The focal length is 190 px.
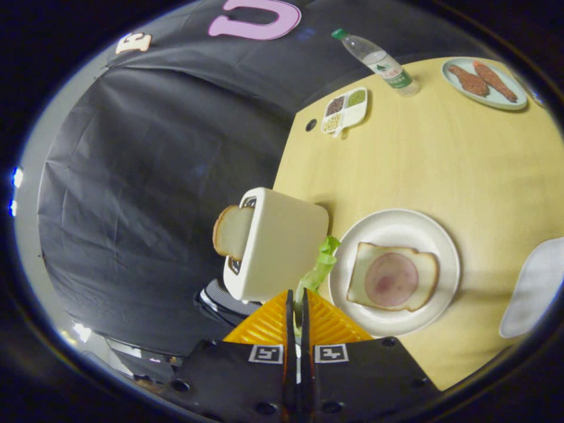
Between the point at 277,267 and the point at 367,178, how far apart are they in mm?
246

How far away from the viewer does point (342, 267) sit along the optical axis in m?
0.300

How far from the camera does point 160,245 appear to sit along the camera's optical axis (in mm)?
749

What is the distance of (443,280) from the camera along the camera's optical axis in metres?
0.156

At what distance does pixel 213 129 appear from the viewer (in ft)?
2.422

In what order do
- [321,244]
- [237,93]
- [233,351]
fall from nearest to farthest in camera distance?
1. [233,351]
2. [321,244]
3. [237,93]

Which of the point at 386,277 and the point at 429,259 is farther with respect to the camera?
the point at 386,277

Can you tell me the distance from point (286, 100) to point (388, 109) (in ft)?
1.829

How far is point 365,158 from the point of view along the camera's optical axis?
1.140 ft

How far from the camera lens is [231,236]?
29.1 cm

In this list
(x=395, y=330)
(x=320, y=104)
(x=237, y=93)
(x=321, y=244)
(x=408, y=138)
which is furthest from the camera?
(x=237, y=93)

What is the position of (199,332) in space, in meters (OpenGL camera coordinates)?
(-0.541, -0.842, -0.888)

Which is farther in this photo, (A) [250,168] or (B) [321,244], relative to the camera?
(A) [250,168]

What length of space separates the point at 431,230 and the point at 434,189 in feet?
0.244

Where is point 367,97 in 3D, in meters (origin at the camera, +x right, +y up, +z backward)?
(0.211, 0.348, -0.381)

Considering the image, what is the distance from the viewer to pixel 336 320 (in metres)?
0.091

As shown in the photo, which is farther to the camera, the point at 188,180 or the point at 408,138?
the point at 188,180

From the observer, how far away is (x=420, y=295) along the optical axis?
17.2 centimetres

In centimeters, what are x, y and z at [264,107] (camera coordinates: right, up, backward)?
(-9.3, 55.5, -77.8)

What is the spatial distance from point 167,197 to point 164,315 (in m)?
0.760

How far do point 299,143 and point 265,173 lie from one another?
0.303m

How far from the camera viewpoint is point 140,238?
2.306 ft

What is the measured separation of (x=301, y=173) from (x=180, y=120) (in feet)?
2.040
